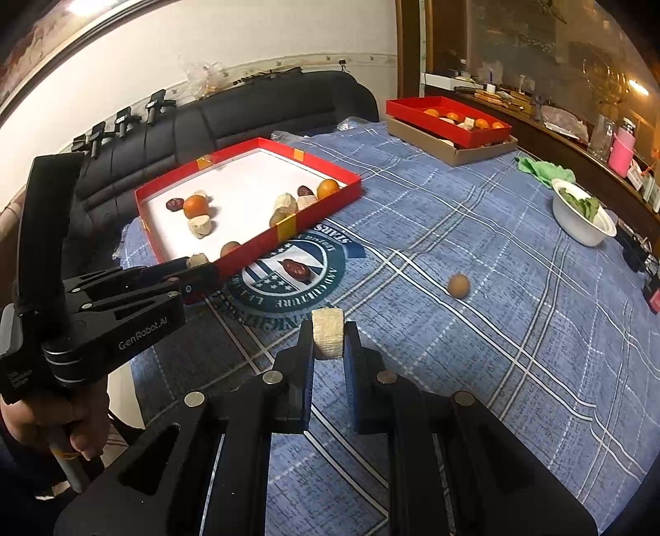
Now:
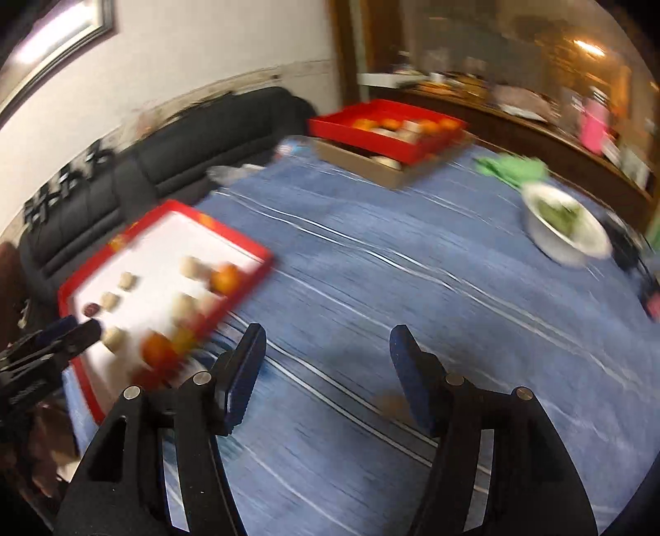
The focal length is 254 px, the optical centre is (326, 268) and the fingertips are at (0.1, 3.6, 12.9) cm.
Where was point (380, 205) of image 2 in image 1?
[440, 171]
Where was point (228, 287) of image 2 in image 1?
[327, 193]
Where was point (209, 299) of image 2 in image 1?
[310, 199]
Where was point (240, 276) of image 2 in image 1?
[337, 188]
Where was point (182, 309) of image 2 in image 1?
[285, 202]
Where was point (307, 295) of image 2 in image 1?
[386, 212]
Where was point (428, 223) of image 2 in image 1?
[477, 189]
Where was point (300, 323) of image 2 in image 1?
[382, 228]
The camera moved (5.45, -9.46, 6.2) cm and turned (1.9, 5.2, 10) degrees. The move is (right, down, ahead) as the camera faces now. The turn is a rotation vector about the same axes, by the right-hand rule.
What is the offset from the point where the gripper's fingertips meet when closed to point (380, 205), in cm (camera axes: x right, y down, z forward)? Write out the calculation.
Match in image 1: (440, 171)
Lens distortion: too large to triangulate
Estimated depth ≈ 33.9 cm
Right of the camera ≈ 7.5 cm
Down from the camera ≈ -8.7 cm
From the fingertips = (right, down, depth) − fingertips = (7.5, -8.7, 33.9) − (0.1, 3.6, 12.9) = (7.4, -12.3, 21.0) cm
Between the fingers? no
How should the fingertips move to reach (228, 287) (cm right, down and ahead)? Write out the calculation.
Match in image 1: (327, 193)
Lens distortion: small
Without the rotation = (327, 193) rotated by (-1.9, -5.2, -10) degrees = (292, 205)
Shift in y = 205 − 287 = -82 px
Pixels from centre = 205 − 268 = -63 px
Depth = (focal length × move down − pixels from centre × move ahead) ÷ shift = (254 × (-9.46) − (-63) × 6.2) ÷ (-82) = (-2402.84 − (-390.6)) ÷ (-82) = -2012.24 ÷ (-82) = 24.5 cm
Right of the camera ≈ -10.0 cm
Down from the camera ≈ 1.9 cm
From the fingertips = (right, down, depth) − fingertips = (-10.0, 1.9, 24.5) − (0.1, 3.6, 12.9) = (-10.1, -1.7, 11.6) cm
Between the fingers? no
